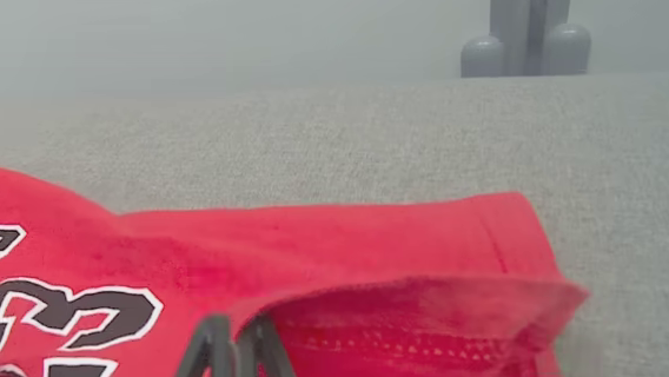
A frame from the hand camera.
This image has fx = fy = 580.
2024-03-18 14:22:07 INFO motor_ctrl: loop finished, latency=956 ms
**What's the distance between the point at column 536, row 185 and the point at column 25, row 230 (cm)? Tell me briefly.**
Estimated: 21.7 cm.

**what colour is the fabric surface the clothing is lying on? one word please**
grey

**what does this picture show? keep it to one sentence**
it shows a gripper close to a red garment with black and white lettering on a grey fabric surface.

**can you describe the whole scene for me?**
a red piece of clothing with black and white lettering lies on a grey fabric surface, with its edge partly lifted open. the dark tips of a gripper show at the bottom, and there's a pale wall behind with a grey object near the top right.

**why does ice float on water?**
ice is less dense than liquid water because its molecules spread out when it freezes.

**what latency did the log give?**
956 ms

